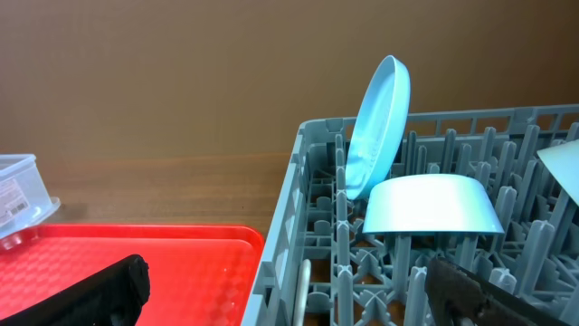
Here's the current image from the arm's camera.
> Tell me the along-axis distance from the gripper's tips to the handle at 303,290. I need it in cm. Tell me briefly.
Close to 12.4 centimetres.
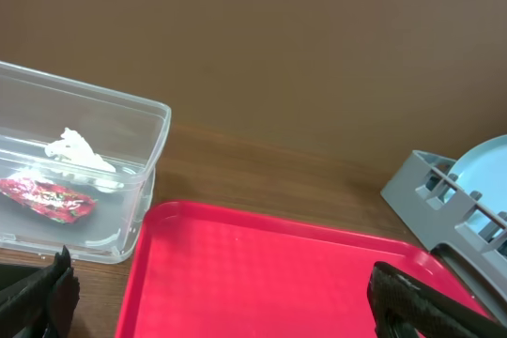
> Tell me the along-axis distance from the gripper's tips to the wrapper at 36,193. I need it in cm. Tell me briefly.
Close to 16.7 centimetres.
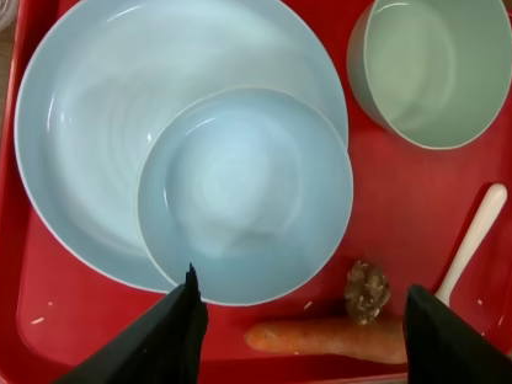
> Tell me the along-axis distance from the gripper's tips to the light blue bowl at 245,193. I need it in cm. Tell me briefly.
Close to 15.6 centimetres.
